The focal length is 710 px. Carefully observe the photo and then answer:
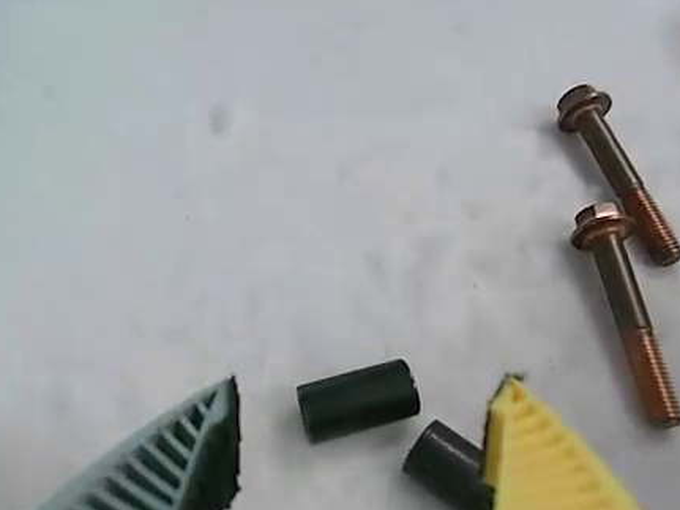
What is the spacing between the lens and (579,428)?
21.6 cm

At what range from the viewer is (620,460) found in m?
0.211

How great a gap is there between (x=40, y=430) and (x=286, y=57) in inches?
7.13

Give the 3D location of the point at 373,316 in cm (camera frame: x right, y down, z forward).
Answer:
(1.1, 2.0, 23.6)

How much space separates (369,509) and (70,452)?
91 mm

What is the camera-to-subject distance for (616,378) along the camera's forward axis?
0.736 ft

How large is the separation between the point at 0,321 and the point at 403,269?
0.453ft

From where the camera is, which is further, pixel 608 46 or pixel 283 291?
pixel 608 46

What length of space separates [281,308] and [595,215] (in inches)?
4.24

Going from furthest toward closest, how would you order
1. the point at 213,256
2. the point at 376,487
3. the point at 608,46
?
the point at 608,46, the point at 213,256, the point at 376,487

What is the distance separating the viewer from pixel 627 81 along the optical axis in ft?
0.958

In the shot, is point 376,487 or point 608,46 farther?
point 608,46

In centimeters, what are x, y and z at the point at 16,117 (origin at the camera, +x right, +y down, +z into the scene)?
(-13.4, -5.7, 28.7)

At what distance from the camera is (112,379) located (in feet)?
0.733

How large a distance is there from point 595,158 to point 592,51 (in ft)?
0.201

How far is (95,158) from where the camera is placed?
274 millimetres

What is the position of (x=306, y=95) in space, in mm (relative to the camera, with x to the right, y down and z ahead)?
(-14, -66, 293)

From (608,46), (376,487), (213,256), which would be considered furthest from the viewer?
(608,46)

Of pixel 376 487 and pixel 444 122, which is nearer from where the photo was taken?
pixel 376 487

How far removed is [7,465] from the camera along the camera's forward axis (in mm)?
208

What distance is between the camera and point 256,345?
0.756 feet

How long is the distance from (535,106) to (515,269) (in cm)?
7.7

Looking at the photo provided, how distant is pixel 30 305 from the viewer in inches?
9.35
